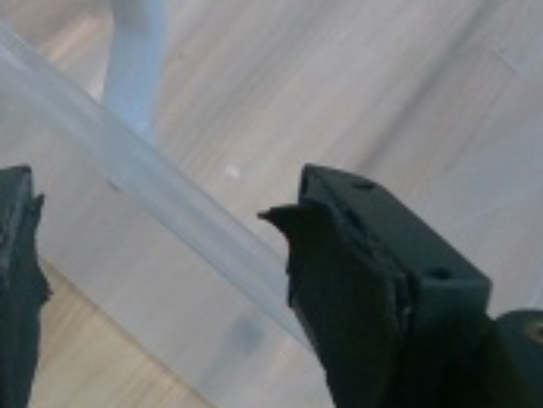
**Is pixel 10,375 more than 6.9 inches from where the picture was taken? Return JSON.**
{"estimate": false}

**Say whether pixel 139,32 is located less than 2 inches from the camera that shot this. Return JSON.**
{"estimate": false}

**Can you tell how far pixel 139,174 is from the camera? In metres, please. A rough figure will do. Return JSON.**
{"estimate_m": 0.13}

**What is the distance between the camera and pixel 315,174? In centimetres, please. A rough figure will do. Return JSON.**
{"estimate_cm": 11}

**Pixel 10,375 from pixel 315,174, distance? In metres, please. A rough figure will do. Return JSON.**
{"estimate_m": 0.06}

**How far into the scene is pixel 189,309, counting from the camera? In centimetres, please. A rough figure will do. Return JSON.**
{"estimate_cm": 22}

